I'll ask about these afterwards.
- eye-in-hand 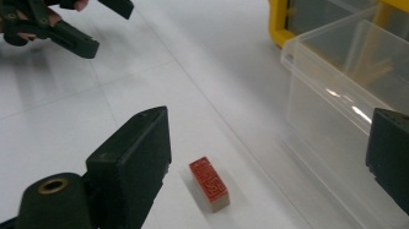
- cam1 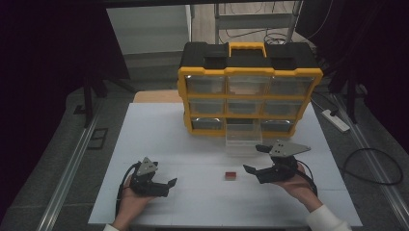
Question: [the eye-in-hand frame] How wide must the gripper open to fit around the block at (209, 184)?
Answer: Approximately 0.016 m

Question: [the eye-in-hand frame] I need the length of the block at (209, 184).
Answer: Approximately 0.041 m

